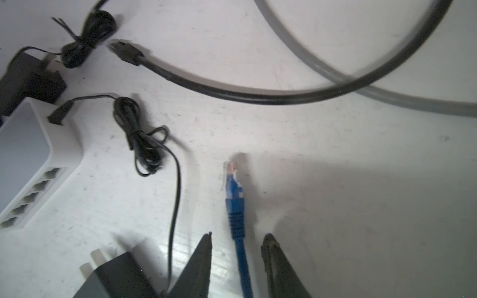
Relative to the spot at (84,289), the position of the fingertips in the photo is higher.
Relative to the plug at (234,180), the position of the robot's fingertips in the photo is lower.
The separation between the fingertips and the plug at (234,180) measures 3 cm.
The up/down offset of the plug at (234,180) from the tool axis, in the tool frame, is 2 cm up.
